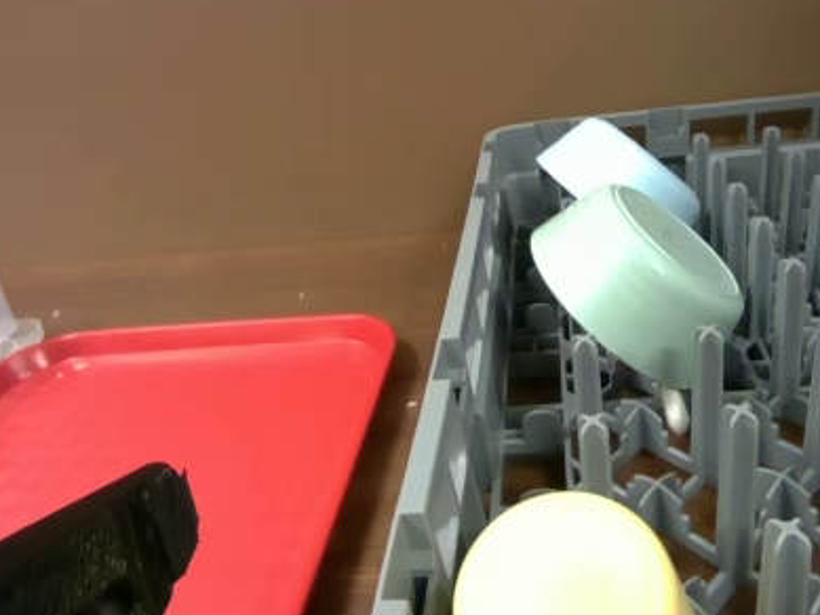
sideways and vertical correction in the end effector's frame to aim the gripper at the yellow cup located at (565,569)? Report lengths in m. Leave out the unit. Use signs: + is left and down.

(-0.014, 0.079)

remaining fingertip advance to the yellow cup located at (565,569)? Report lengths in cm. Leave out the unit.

5.5

